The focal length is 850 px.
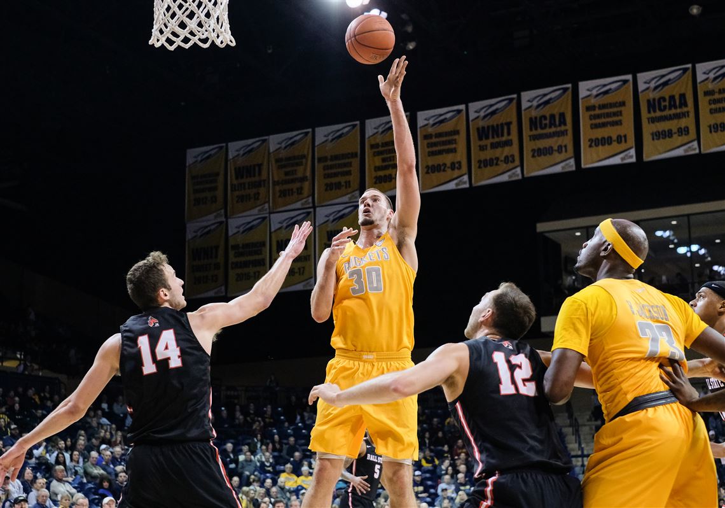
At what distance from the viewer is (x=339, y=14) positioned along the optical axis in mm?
19828

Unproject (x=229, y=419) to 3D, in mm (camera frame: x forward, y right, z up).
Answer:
(21172, -3311, -4117)

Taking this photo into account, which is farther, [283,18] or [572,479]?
[283,18]

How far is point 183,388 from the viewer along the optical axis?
464 centimetres

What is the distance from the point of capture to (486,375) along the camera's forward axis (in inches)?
160

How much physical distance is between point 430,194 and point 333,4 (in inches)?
270

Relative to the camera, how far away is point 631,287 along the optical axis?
445cm

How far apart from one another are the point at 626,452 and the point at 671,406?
13.7 inches

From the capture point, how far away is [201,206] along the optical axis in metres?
23.1

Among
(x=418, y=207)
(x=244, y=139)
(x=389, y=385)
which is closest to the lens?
(x=389, y=385)

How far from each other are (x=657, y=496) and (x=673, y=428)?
345 mm

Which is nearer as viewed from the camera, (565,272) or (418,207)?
(418,207)

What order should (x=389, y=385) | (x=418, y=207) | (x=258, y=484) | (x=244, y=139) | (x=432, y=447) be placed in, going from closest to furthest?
(x=389, y=385) < (x=418, y=207) < (x=258, y=484) < (x=432, y=447) < (x=244, y=139)

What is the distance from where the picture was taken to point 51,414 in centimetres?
486

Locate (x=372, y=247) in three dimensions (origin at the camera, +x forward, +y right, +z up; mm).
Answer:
(6301, 73, 45)

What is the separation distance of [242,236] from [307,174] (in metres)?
2.39

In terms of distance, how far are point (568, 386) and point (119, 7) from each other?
686 inches

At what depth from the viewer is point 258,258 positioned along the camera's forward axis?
22.3 meters

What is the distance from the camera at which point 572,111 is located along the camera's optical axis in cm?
1970

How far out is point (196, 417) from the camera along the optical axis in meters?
4.66

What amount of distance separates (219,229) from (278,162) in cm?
242

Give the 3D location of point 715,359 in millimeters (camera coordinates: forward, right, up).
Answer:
(4613, 1913, -570)
